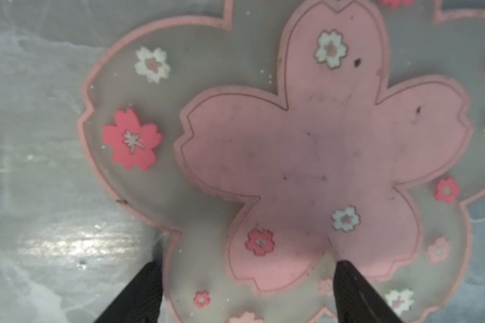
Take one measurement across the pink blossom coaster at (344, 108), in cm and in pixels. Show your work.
Real size ≈ 13.1 cm
Edges: (164, 278), (457, 10)
Apparent size = sqrt((457 - 164)^2 + (278 - 10)^2) = 397 px
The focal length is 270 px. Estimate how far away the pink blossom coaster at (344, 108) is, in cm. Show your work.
Distance from the camera = focal length * real size / apparent size = 270 * 13.1 / 397 = 8.9 cm
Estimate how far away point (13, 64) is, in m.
0.076
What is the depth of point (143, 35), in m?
0.077
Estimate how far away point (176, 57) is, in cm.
7.9
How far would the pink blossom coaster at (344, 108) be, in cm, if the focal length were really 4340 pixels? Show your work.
Distance from the camera = focal length * real size / apparent size = 4340 * 13.1 / 397 = 143.2 cm
